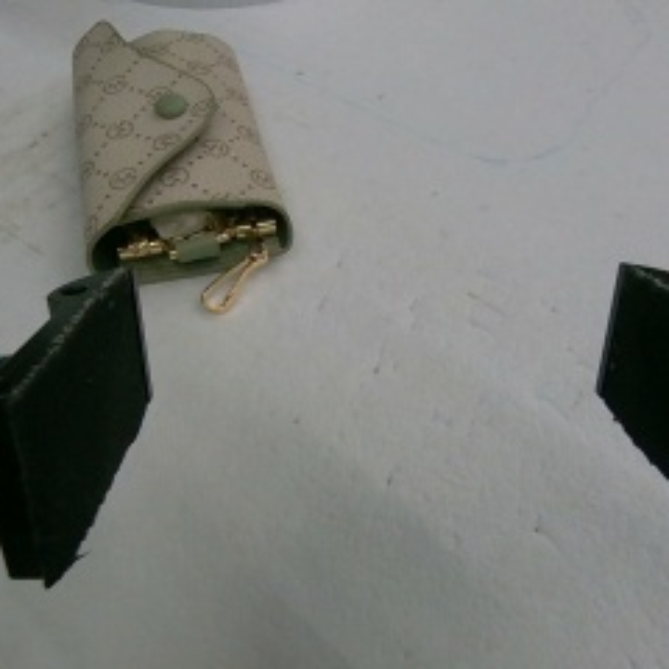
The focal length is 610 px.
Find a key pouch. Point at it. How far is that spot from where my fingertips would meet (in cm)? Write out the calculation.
Where the fingertips would meet: pixel (372, 380), depth ≈ 11.2 cm
Key pouch: pixel (185, 210), depth ≈ 17.6 cm
Ahead = object depth - fingertip depth = 17.6 - 11.2 = 6.4 cm
Right of the fingertips ≈ -4.9 cm
Down from the fingertips ≈ -4.5 cm
Distance = √(ahead² + right² + down²) = √(6.4² + (-4.9)² + (-4.5)²) = 9.2 cm
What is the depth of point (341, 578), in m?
0.137
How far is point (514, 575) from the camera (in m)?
0.140
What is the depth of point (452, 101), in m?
0.258
